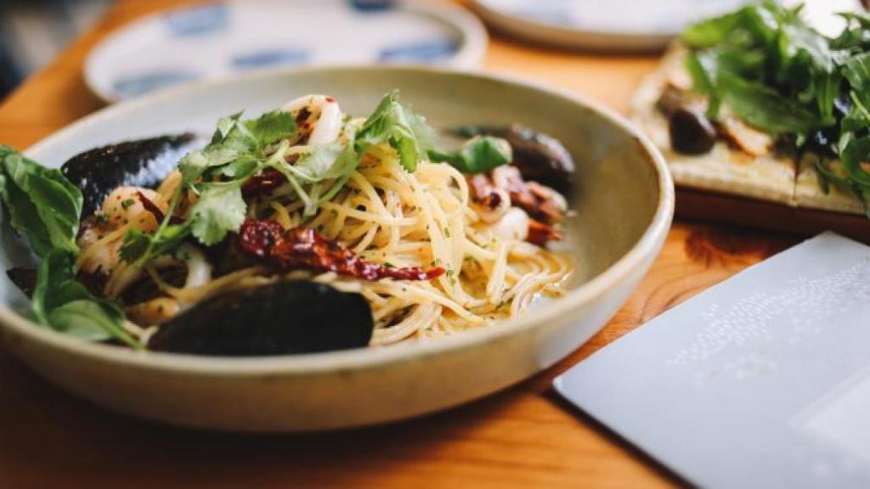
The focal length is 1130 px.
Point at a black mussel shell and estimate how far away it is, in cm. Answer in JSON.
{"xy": [269, 322], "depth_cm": 32.0}
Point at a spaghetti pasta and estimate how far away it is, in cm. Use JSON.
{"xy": [346, 220], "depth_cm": 38.3}
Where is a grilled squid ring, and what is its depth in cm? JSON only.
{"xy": [320, 116], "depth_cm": 38.2}
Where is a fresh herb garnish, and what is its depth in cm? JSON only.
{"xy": [477, 154], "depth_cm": 42.8}
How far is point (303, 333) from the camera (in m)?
0.32
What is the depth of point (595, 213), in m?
0.43
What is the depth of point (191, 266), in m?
0.36
